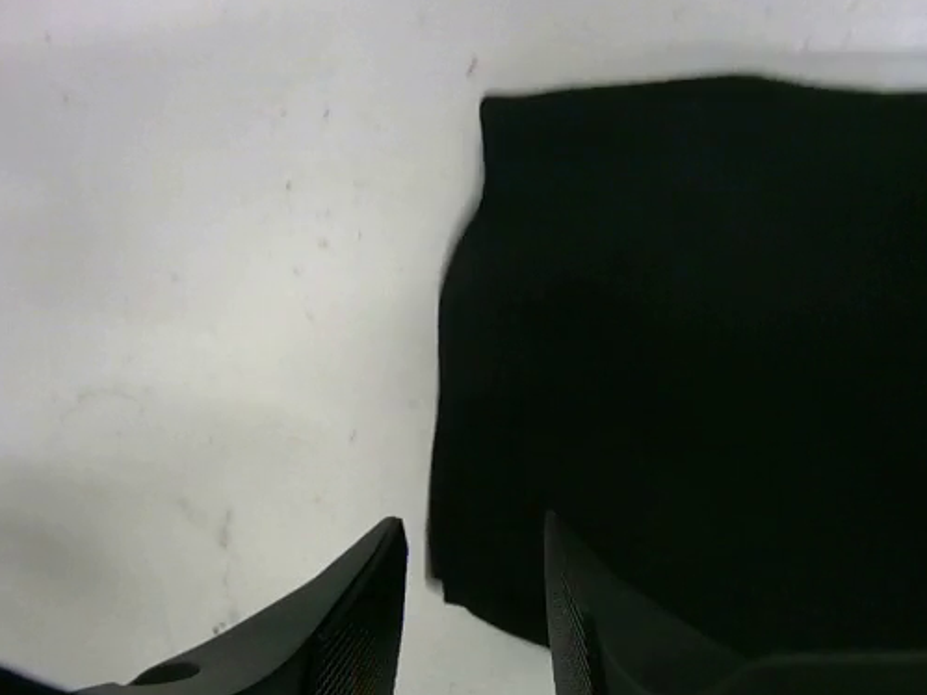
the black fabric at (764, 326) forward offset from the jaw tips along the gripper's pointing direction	6.3 cm
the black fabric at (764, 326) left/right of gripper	Right
